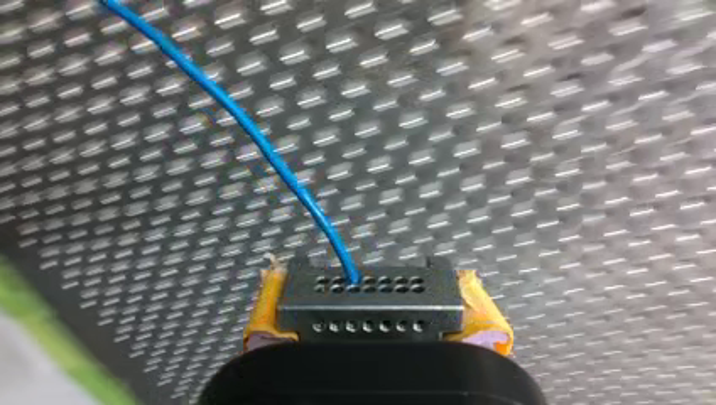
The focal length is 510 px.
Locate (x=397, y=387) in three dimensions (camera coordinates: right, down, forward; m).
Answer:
(0.006, 0.025, 0.076)

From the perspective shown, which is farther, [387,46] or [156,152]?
[156,152]

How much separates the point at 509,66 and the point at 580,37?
0.026 metres

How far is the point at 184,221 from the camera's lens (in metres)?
0.282

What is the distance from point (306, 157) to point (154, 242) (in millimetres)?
118

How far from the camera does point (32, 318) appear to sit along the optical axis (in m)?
0.375

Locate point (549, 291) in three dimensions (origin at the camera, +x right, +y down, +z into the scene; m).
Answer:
(0.102, 0.040, 0.276)

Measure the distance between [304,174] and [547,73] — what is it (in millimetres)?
116

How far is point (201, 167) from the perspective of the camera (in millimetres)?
253

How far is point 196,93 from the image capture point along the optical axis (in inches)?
8.89

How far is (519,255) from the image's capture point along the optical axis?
0.262 m

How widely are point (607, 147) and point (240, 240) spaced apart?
0.189m

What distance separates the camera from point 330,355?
8.1cm

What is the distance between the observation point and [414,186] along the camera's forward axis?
0.242m

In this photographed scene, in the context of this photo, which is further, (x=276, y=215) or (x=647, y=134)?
(x=276, y=215)

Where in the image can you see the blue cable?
[259,139]

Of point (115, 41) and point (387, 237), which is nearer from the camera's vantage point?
point (115, 41)

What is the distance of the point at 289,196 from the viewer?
258 mm
